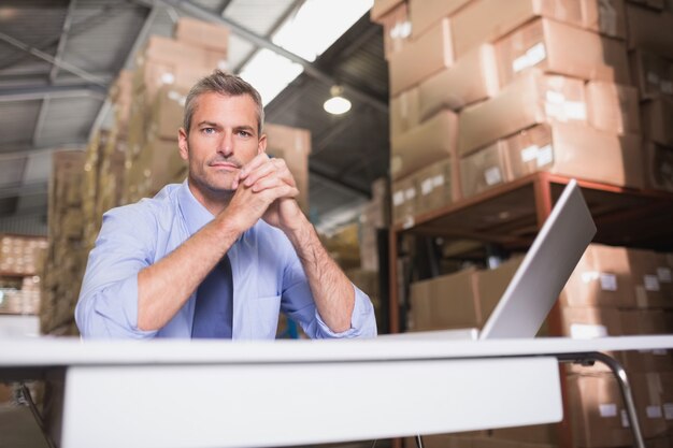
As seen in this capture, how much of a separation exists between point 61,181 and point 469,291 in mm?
4986

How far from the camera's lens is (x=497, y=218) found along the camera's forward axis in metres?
2.86

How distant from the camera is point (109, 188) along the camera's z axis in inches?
180

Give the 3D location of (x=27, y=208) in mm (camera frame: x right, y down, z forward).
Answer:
(-7196, -350, 13977)

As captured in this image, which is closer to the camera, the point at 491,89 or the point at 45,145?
the point at 491,89

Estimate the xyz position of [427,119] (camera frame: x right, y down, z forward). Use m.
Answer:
(0.43, -0.49, 2.81)

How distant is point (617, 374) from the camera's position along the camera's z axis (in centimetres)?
104

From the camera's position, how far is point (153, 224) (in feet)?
4.31

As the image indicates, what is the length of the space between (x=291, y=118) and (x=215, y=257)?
8.07 m

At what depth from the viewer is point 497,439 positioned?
2291 millimetres

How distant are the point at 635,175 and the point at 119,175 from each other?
11.7 ft

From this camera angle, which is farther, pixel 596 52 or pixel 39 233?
pixel 39 233

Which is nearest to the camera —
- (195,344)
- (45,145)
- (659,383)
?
(195,344)

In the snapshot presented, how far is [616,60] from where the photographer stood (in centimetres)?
254

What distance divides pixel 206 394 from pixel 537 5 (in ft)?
7.25

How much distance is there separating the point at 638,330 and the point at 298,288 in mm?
1476

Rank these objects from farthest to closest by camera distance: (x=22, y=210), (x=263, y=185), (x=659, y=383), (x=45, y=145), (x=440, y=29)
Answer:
(x=22, y=210)
(x=45, y=145)
(x=440, y=29)
(x=659, y=383)
(x=263, y=185)

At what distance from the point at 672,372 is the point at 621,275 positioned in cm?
44

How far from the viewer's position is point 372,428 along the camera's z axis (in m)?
0.63

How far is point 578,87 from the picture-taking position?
93.2 inches

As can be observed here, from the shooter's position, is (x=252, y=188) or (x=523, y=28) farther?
(x=523, y=28)

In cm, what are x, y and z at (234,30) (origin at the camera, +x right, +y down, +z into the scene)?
(-115, -219, 680)

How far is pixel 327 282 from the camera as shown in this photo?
1291 mm
